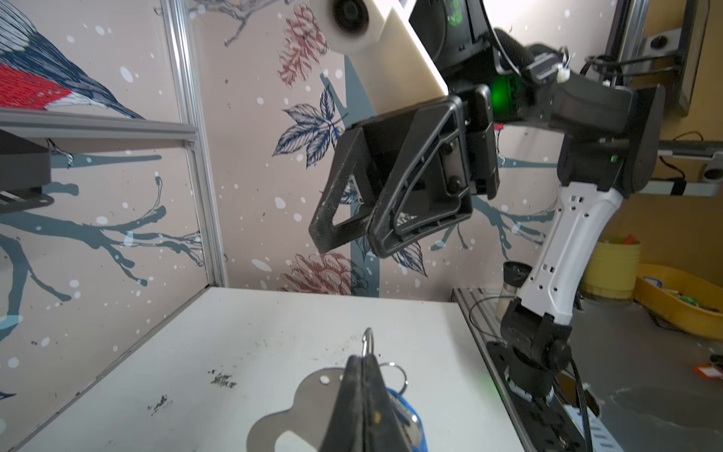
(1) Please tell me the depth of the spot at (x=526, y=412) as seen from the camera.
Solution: It's 39.6 centimeters away.
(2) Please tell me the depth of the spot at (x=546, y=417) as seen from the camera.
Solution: It's 38.6 centimeters away.
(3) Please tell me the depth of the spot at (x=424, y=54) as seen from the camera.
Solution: It's 14.3 centimeters away.
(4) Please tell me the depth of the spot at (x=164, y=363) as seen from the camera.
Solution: It's 49.0 centimeters away.
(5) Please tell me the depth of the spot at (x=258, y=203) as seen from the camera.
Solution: It's 73.2 centimeters away.
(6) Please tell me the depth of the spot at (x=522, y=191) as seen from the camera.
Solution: It's 65.3 centimeters away.
